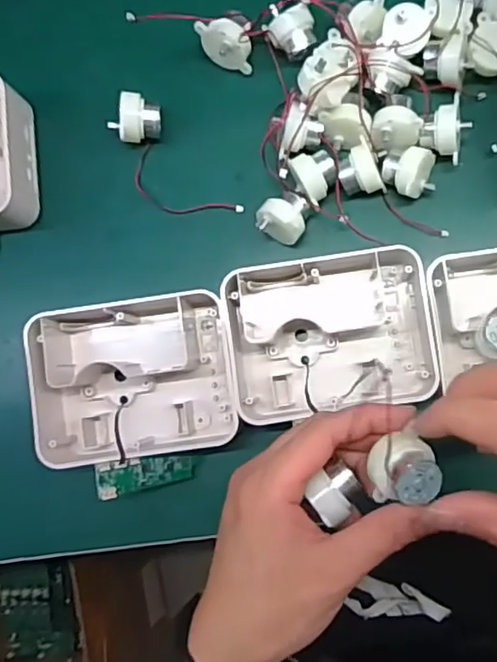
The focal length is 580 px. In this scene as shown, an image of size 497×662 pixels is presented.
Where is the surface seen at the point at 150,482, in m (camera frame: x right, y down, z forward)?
(-0.061, 0.099, 0.389)

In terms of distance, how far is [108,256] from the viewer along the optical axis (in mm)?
437

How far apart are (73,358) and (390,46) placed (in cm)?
30.2

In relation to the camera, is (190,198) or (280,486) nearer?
(280,486)

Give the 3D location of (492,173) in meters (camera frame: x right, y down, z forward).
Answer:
(0.170, -0.110, 0.385)

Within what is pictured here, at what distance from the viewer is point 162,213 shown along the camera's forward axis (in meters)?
0.43

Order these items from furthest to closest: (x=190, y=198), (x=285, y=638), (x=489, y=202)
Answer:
(x=190, y=198) > (x=489, y=202) > (x=285, y=638)

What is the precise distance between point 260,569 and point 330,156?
0.26 metres

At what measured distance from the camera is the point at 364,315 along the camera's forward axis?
40.5 centimetres

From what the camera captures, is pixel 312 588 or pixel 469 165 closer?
pixel 312 588

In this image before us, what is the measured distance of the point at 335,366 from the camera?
0.39 metres

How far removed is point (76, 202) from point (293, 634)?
0.32 metres

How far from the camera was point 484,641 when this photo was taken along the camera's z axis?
1.435ft

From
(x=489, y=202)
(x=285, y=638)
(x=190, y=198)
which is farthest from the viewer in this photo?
(x=190, y=198)

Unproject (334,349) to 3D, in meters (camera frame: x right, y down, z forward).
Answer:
(0.060, 0.013, 0.393)

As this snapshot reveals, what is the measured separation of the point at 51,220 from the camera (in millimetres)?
444

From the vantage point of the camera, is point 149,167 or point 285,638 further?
point 149,167

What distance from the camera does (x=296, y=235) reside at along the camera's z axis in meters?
0.39

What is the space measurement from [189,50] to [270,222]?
0.14 meters

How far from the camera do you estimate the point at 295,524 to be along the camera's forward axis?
0.882ft

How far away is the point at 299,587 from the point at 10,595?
0.92 metres

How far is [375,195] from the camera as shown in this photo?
0.40m

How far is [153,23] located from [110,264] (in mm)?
166
